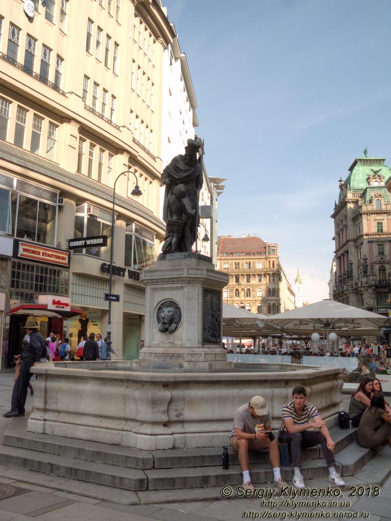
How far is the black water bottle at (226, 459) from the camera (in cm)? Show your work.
Opposite edges: (225, 447), (225, 470)
True span ≈ 27.3 cm
Span in the image = 470 − 447 = 23 px
Focal length ≈ 490 px
Distance from the camera = focal length × true span / span in the image = 490 × 27.3 / 23 = 581.6 cm
